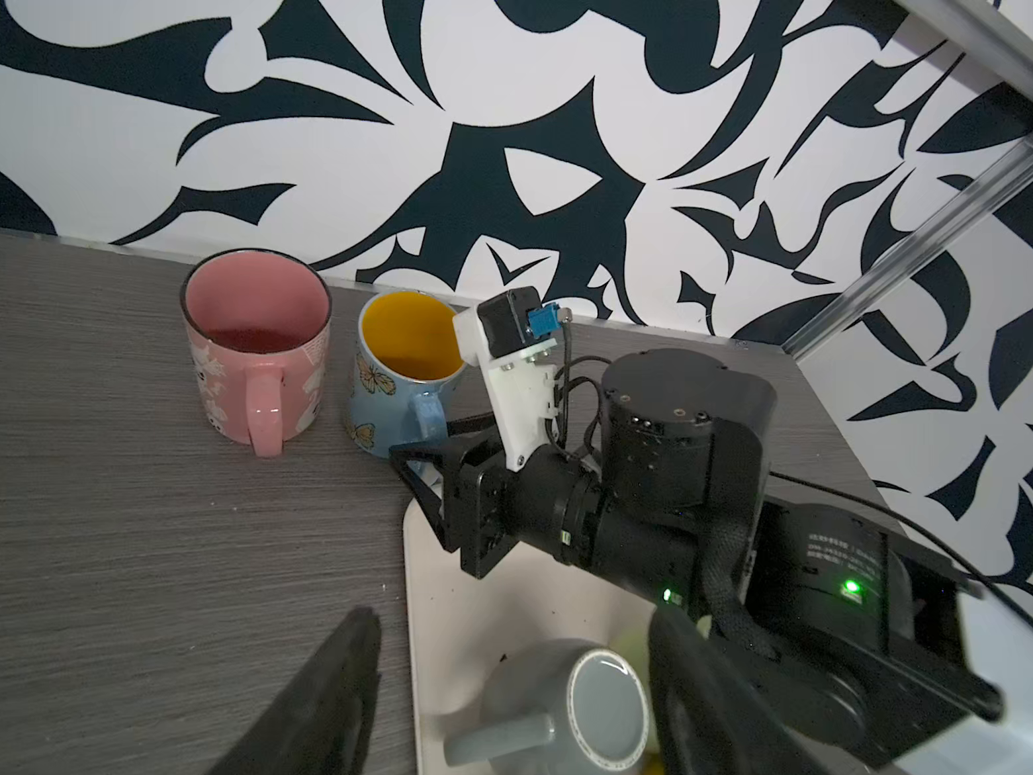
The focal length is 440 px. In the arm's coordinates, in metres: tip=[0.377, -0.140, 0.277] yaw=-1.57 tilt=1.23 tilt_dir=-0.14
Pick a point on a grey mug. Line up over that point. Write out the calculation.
Grey mug: pixel (562, 734)
Going straight down, the gripper lands at: (350, 749)
Offset right in the picture ≈ 0.095 m
Offset up in the picture ≈ 0.002 m
Picture right, in the arm's axes = (cos(yaw), sin(yaw)) = (cos(-1.57), sin(-1.57)) = (0.001, -1.000)
Picture up, in the arm's axes = (-sin(yaw), cos(yaw)) = (1.000, 0.001)
Move = offset right × picture right + offset up × picture up = 0.095 × (0.001, -1.000) + 0.002 × (1.000, 0.001) = (0.002, -0.095) m
New position = tip + move = (0.377, -0.140) + (0.002, -0.095) = (0.379, -0.235) m
Distance to move = √(0.002² + (-0.095)²) = 0.095 m
Lined up before the move (within 0.02 m)? 0.095 ≥ 0.02, so no
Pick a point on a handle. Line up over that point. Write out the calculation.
Handle: pixel (513, 734)
Going straight down, the gripper lands at: (350, 749)
Offset right in the picture ≈ 0.077 m
Offset up in the picture ≈ 0.003 m
Picture right, in the arm's axes = (cos(yaw), sin(yaw)) = (cos(-1.57), sin(-1.57)) = (0.001, -1.000)
Picture up, in the arm's axes = (-sin(yaw), cos(yaw)) = (1.000, 0.001)
Move = offset right × picture right + offset up × picture up = 0.077 × (0.001, -1.000) + 0.003 × (1.000, 0.001) = (0.003, -0.077) m
New position = tip + move = (0.377, -0.140) + (0.003, -0.077) = (0.380, -0.217) m
Distance to move = √(0.003² + (-0.077)²) = 0.077 m
Lined up before the move (within 0.02 m)? 0.077 ≥ 0.02, so no
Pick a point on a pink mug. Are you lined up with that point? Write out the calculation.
Pink mug: pixel (253, 296)
Going straight down, the gripper lands at: (350, 749)
Offset right in the picture ≈ -0.135 m
Offset up in the picture ≈ 0.234 m
Picture right, in the arm's axes = (cos(yaw), sin(yaw)) = (cos(-1.57), sin(-1.57)) = (0.001, -1.000)
Picture up, in the arm's axes = (-sin(yaw), cos(yaw)) = (1.000, 0.001)
Move = offset right × picture right + offset up × picture up = -0.135 × (0.001, -1.000) + 0.234 × (1.000, 0.001) = (0.234, 0.135) m
New position = tip + move = (0.377, -0.140) + (0.234, 0.135) = (0.611, -0.005) m
Distance to move = √(0.234² + 0.135²) = 0.270 m
Lined up (within 0.02 m)? 0.270 ≥ 0.02, so no
